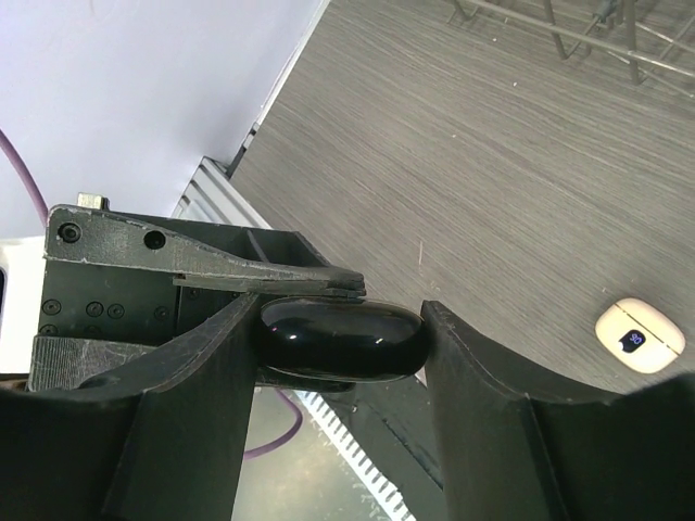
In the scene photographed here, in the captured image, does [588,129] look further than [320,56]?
No

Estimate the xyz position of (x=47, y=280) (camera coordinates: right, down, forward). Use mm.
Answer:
(-120, 8, 168)

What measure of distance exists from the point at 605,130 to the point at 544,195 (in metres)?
0.071

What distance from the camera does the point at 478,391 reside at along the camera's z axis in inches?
3.20

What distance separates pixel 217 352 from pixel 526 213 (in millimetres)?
357

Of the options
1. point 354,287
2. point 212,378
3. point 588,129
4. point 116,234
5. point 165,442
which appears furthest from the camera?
point 588,129

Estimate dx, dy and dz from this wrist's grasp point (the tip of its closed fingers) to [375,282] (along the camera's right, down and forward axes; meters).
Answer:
(0.032, 0.007, 0.323)

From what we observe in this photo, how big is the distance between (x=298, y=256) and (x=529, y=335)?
0.269m

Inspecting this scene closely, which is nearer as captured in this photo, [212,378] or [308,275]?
[212,378]

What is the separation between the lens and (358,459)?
457 mm

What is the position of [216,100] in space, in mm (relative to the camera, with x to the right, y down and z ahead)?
(-192, -231, 613)

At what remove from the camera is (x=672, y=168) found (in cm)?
33.0

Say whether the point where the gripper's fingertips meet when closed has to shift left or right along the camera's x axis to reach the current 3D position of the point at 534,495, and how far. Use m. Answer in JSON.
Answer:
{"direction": "right", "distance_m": 0.031}

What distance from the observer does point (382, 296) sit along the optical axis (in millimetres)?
465

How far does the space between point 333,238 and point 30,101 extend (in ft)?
1.239

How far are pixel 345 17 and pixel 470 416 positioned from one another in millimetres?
566

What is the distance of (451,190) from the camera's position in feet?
1.421

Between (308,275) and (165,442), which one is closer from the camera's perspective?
(165,442)

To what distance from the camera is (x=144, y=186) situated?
0.630 m

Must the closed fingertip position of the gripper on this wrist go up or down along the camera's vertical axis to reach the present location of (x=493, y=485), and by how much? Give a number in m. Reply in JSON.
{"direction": "down", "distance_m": 0.022}

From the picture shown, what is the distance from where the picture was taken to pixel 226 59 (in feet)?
1.911

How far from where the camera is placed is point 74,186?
56.5 cm

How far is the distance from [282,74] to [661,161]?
0.478 metres

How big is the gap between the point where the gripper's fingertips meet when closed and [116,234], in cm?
9.2

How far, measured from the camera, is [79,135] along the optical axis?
530 mm

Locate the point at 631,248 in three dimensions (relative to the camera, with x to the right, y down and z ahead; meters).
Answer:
(0.228, -0.010, 0.340)

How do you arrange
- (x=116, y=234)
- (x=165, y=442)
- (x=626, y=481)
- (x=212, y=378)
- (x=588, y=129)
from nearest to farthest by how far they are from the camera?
(x=626, y=481) < (x=165, y=442) < (x=212, y=378) < (x=116, y=234) < (x=588, y=129)
